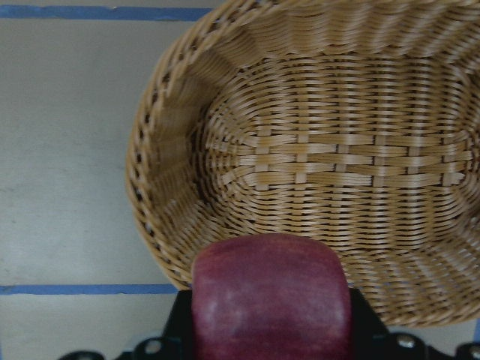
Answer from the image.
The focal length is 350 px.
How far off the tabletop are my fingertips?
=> 15.3 centimetres
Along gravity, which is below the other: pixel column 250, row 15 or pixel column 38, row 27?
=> Pixel column 38, row 27
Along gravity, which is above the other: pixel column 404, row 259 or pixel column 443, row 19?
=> Pixel column 443, row 19
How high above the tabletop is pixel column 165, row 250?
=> 6.8 centimetres
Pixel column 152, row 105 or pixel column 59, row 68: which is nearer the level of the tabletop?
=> Pixel column 59, row 68
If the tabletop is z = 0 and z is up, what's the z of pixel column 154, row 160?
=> 5.7 centimetres
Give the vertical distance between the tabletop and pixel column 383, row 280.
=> 3.3 centimetres
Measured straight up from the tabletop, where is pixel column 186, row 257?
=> 5.7 centimetres
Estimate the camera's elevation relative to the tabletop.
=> 29.6 centimetres
